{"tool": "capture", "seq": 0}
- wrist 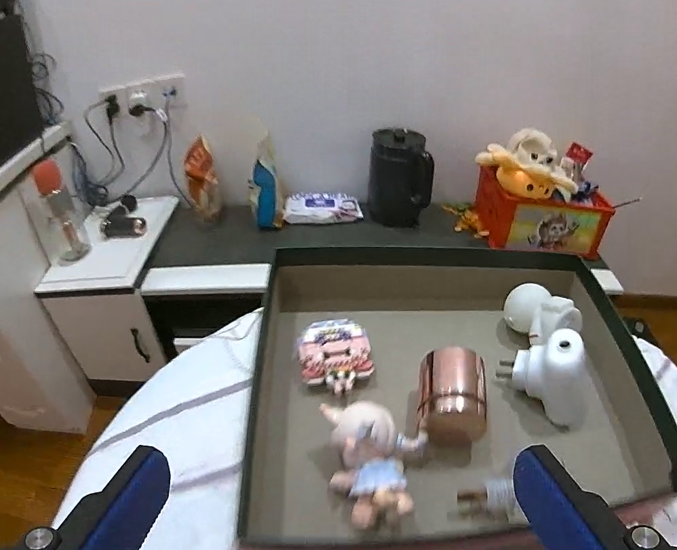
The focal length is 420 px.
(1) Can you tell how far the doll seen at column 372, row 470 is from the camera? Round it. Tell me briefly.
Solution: Somewhere near 22 centimeters.
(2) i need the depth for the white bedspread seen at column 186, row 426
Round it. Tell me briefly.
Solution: It's about 27 centimeters away.
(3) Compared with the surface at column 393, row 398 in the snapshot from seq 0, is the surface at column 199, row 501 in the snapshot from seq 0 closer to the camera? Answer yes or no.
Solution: yes
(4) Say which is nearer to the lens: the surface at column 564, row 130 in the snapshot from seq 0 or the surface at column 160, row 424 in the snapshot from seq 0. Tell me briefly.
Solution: Going with the surface at column 160, row 424 in the snapshot from seq 0.
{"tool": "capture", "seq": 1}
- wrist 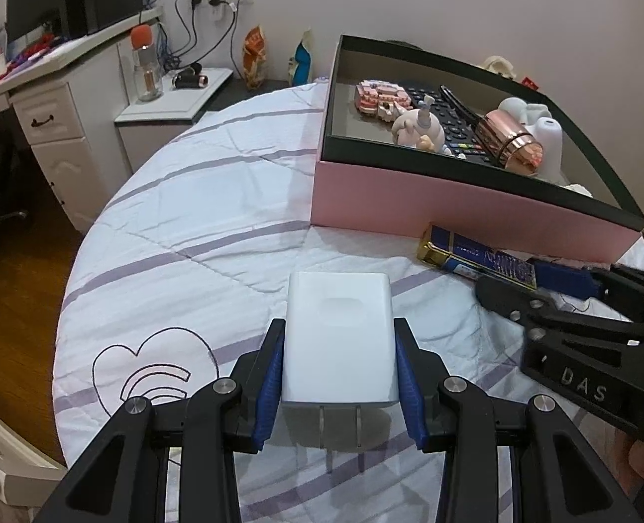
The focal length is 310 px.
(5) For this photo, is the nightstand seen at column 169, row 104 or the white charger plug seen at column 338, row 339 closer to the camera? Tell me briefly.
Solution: The closer one is the white charger plug.
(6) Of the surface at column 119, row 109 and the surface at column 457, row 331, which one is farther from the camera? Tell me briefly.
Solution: The surface at column 119, row 109 sits farther back.
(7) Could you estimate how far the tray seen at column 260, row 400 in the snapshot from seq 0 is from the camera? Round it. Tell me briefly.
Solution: It's 24 centimeters away.
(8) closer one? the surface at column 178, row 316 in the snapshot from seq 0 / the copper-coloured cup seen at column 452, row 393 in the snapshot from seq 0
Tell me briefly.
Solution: The copper-coloured cup seen at column 452, row 393 in the snapshot from seq 0.
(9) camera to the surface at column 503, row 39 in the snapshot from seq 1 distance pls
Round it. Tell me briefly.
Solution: Close to 74 centimeters.
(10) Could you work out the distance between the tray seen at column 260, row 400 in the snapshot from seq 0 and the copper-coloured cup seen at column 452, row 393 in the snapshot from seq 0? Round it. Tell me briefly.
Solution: Somewhere around 12 centimeters.
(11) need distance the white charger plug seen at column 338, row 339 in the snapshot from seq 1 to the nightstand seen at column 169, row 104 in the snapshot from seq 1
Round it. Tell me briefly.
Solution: Somewhere around 96 centimeters.
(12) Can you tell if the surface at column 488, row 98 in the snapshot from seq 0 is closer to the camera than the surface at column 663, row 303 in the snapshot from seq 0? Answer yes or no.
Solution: yes
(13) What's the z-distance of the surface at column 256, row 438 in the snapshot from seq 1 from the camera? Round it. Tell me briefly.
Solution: The surface at column 256, row 438 in the snapshot from seq 1 sits about 7 centimeters away.
